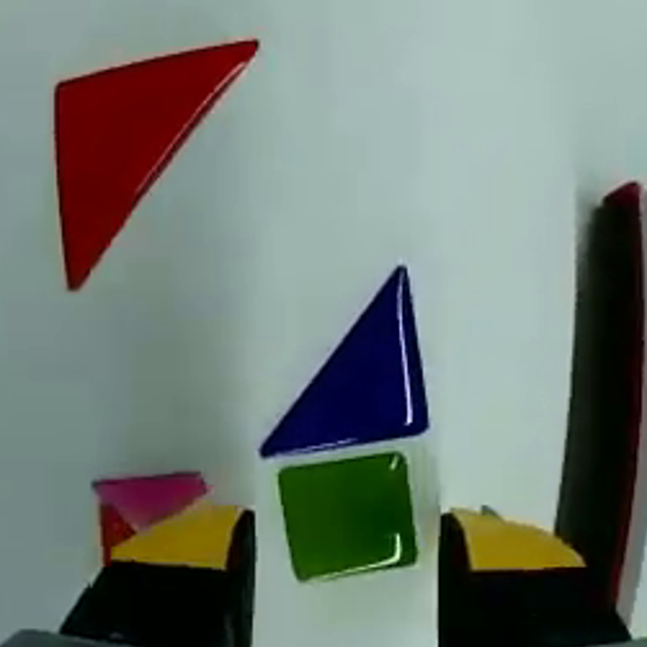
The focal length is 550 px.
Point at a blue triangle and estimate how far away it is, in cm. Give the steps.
Position in the image: (364, 398)
Edge pixels: (330, 358), (425, 429)
Span in pixels = √((425 − 330)² + (429 − 358)²) = 119 px
Real span ≈ 3.0 cm
Distance = focal length × real span ÷ span in pixels = 550 × 3.0 ÷ 119 = 13.9 cm
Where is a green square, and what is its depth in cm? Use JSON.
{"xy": [346, 509], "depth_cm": 12.7}
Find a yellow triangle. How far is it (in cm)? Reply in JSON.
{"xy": [197, 534], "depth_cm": 9.5}
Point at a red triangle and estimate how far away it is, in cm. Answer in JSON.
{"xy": [127, 117], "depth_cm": 13.7}
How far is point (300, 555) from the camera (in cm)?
12.4
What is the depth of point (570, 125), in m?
0.15
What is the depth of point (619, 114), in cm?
15.5
